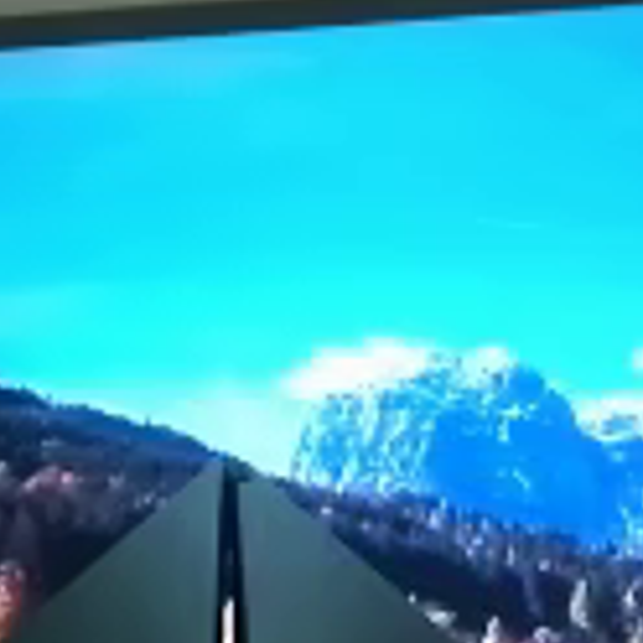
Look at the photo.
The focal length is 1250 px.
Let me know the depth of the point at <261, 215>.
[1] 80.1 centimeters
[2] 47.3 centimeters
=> [1]
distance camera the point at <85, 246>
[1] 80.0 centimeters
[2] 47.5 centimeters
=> [1]
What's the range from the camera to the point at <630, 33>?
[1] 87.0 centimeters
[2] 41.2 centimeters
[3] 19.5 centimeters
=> [1]
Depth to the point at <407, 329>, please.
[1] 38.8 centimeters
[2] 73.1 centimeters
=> [2]
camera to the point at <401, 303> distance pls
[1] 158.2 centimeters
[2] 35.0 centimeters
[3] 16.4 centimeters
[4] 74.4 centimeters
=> [4]
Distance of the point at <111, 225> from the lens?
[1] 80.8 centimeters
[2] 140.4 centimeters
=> [1]
